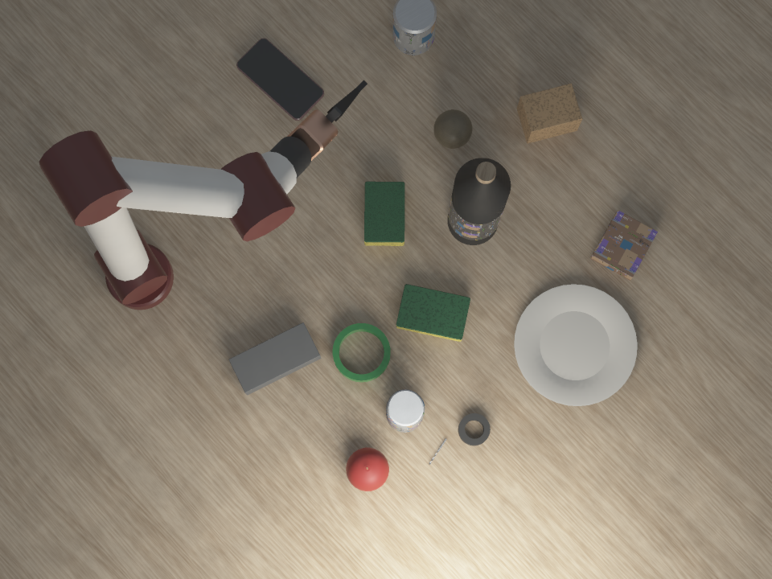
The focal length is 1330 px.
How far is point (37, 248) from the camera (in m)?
2.29
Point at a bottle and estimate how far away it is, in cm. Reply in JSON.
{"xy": [478, 200], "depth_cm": 203.8}
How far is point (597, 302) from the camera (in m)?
2.26
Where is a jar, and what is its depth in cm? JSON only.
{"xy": [404, 410], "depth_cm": 212.0}
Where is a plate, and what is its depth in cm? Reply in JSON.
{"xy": [575, 345], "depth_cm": 225.0}
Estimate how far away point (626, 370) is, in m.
2.23
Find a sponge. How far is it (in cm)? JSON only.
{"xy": [384, 213], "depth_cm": 226.3}
